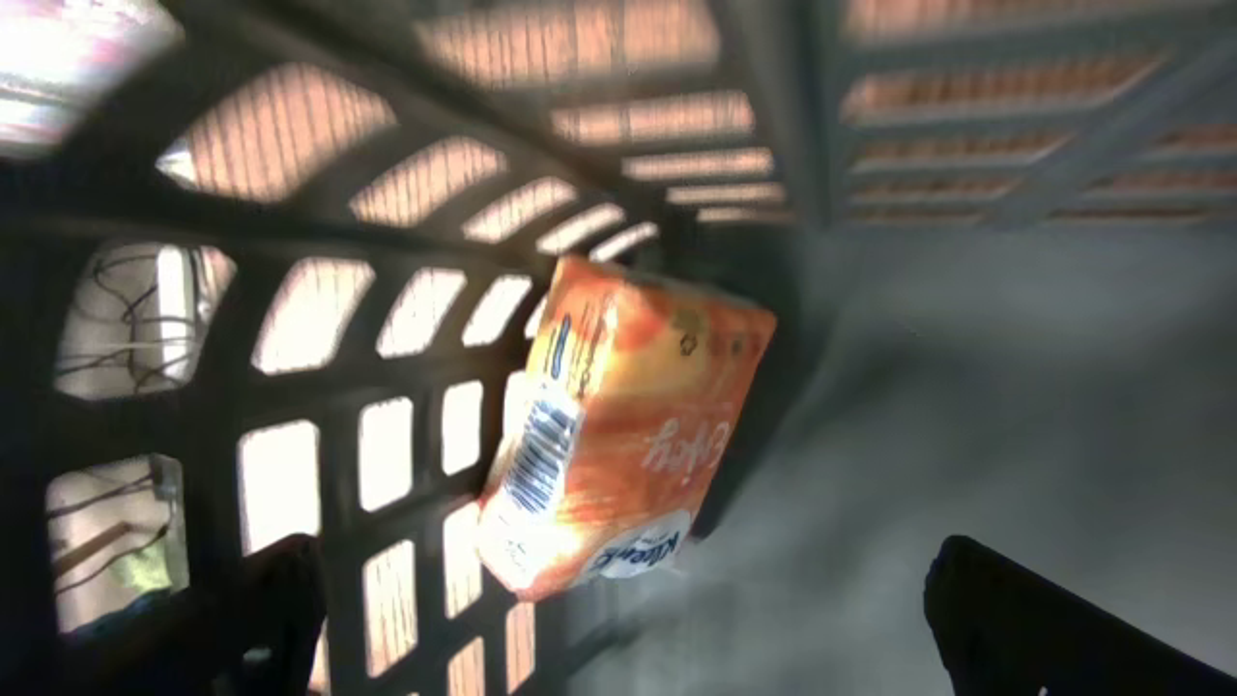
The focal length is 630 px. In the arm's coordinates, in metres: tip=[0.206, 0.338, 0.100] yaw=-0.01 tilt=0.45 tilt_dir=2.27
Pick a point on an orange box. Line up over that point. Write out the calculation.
Orange box: pixel (650, 345)
Where the gripper would land: (682, 475)
Offset right in the picture ~ -0.005 m
Offset up in the picture ~ 0.031 m
Picture right, in the arm's axes = (cos(yaw), sin(yaw)) = (cos(-0.01), sin(-0.01)) = (1.000, -0.010)
Picture up, in the arm's axes = (-sin(yaw), cos(yaw)) = (0.010, 1.000)
Move = offset right * picture right + offset up * picture up = -0.005 * (1.000, -0.010) + 0.031 * (0.010, 1.000) = (-0.005, 0.031) m
Goal = tip + move = (0.206, 0.338) + (-0.005, 0.031) = (0.201, 0.369) m
Distance to move = sqrt((-0.005)**2 + 0.031**2) = 0.031 m
Lined up already (within 0.02 m)? 0.031 >= 0.02, so no
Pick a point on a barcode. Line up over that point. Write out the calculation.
Barcode: pixel (551, 426)
Where the gripper would land: (682, 475)
Offset right in the picture ~ -0.026 m
Offset up in the picture ~ 0.013 m
Picture right, in the arm's axes = (cos(yaw), sin(yaw)) = (cos(-0.01), sin(-0.01)) = (1.000, -0.010)
Picture up, in the arm's axes = (-sin(yaw), cos(yaw)) = (0.010, 1.000)
Move = offset right * picture right + offset up * picture up = -0.026 * (1.000, -0.010) + 0.013 * (0.010, 1.000) = (-0.026, 0.013) m
Goal = tip + move = (0.206, 0.338) + (-0.026, 0.013) = (0.180, 0.351) m
Distance to move = sqrt((-0.026)**2 + 0.013**2) = 0.029 m
Lined up already (within 0.02 m)? 0.029 >= 0.02, so no
